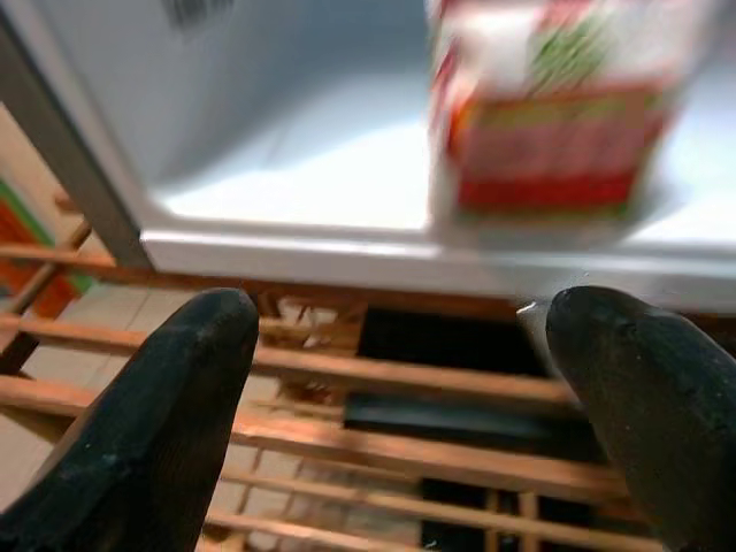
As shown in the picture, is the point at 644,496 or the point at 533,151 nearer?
the point at 644,496

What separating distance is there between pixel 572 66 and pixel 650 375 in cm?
7.7

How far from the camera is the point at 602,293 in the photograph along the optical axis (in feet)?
0.28

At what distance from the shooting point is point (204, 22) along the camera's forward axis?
205mm

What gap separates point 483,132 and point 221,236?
0.11 m

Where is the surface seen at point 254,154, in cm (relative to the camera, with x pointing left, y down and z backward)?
(4.8, -4.9, -19.5)

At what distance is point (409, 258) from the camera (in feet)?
0.52

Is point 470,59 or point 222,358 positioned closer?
point 222,358

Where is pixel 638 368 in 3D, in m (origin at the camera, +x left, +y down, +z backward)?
(-0.042, 0.015, -0.071)

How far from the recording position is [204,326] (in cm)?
7.5

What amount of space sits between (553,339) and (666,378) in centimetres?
3.2

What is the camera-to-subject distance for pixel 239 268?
18.8 centimetres

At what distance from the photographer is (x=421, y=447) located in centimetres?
18.0

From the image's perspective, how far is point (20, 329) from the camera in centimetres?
20.7

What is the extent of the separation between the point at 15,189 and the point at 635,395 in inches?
42.98

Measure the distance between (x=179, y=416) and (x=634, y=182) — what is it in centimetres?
13.7

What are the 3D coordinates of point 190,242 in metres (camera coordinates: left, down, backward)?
(0.070, -0.011, -0.183)

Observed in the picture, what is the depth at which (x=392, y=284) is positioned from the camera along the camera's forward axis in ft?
0.57

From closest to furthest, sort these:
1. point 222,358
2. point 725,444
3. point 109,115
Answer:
point 725,444, point 222,358, point 109,115

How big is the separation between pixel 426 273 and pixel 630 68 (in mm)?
84

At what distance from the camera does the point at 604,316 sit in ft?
0.26

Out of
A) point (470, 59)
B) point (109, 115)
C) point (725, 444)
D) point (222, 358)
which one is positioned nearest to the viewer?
point (725, 444)

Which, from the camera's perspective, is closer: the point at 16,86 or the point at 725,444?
the point at 725,444
